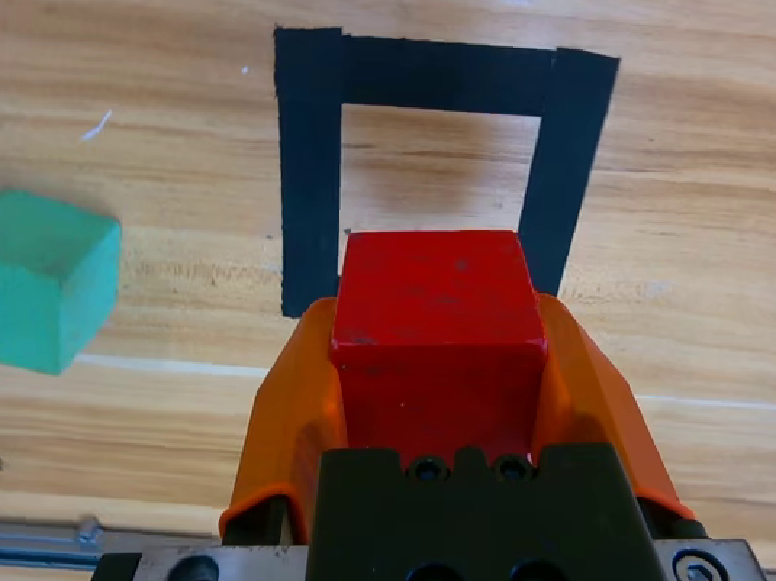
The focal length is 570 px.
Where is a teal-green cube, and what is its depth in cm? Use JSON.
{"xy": [25, 264], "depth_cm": 16.6}
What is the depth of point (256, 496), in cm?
8.6
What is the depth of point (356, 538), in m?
0.068
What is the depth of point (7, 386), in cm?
24.3
